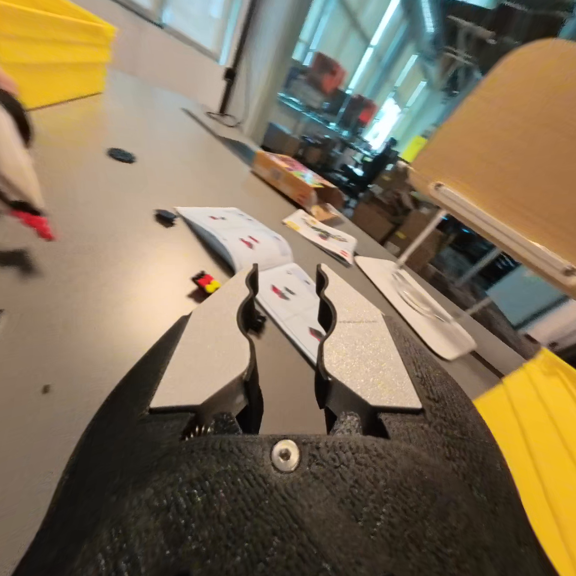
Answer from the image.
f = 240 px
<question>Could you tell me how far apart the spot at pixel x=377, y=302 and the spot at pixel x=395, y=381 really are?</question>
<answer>12.8 inches</answer>
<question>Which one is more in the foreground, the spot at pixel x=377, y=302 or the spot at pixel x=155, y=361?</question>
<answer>the spot at pixel x=155, y=361</answer>
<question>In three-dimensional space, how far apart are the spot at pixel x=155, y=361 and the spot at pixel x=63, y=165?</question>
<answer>12.6 inches</answer>
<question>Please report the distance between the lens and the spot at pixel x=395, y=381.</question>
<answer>2.7 inches</answer>
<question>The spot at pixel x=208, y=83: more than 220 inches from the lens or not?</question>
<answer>nope</answer>
